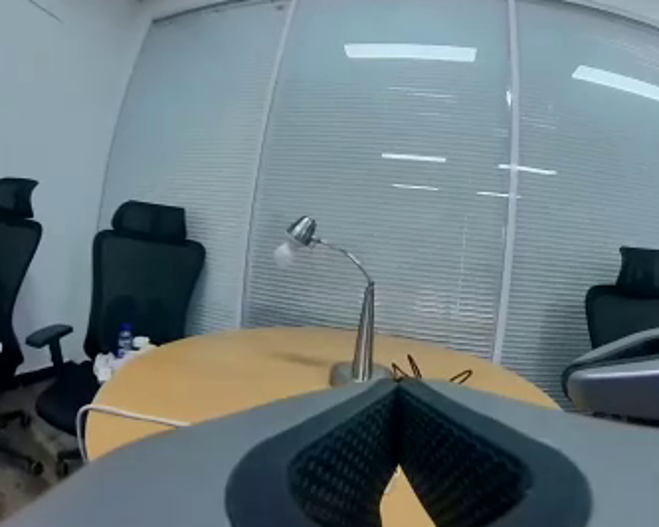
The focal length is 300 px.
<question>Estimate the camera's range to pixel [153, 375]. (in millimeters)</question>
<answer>616 mm</answer>
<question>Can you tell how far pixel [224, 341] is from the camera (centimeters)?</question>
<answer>90.0 cm</answer>
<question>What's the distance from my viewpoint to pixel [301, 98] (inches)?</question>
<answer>49.1 in</answer>
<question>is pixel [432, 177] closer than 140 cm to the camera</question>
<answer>yes</answer>
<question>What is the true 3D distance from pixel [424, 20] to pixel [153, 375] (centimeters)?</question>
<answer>162.9 cm</answer>
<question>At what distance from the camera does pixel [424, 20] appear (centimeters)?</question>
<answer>106.5 cm</answer>
